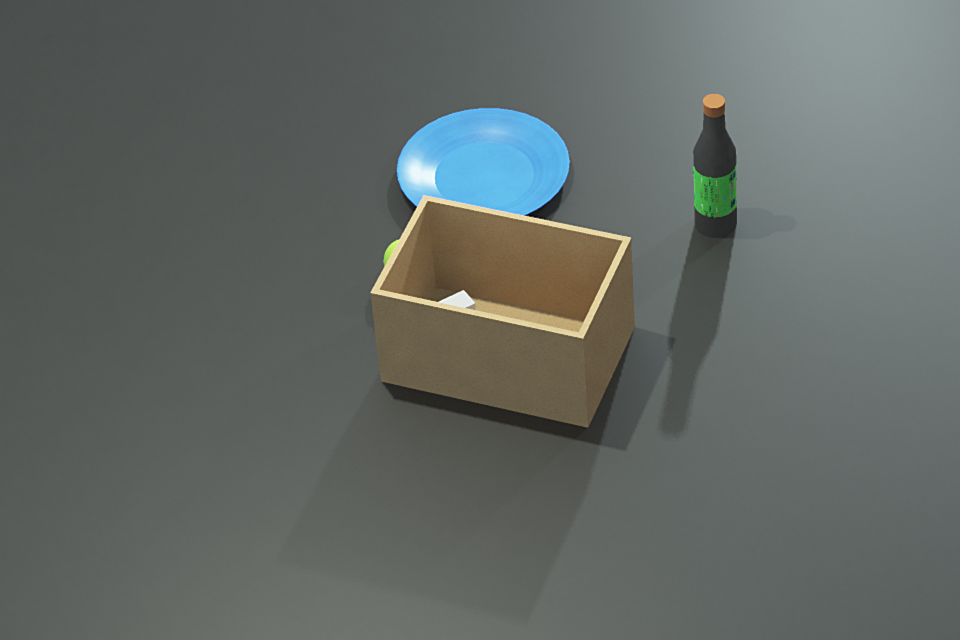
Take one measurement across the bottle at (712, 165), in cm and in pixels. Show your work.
Physical size ≈ 5.8 cm
Edges: (693, 166), (735, 165)
Apparent size = √((735 - 693)² + (166 - 165)²) = 42 px
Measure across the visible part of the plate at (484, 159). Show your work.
Physical size ≈ 24.6 cm
Edges: (401, 153), (568, 166)
Apparent size = √((568 - 401)² + (166 - 153)²) = 168 px
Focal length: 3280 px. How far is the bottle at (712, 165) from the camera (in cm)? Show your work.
Depth = focal length · physical size / apparent size = 3280 · 5.8 / 42 = 453.0 cm
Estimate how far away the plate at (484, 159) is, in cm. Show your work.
Depth = focal length · physical size / apparent size = 3280 · 24.6 / 168 = 480.3 cm
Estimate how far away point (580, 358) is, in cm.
431.9
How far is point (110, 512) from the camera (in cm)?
435.4
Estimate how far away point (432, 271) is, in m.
4.584
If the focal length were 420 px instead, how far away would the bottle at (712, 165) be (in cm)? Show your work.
Depth = focal length · physical size / apparent size = 420 · 5.8 / 42 = 58.0 cm
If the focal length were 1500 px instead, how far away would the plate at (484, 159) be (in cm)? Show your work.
Depth = focal length · physical size / apparent size = 1500 · 24.6 / 168 = 219.6 cm
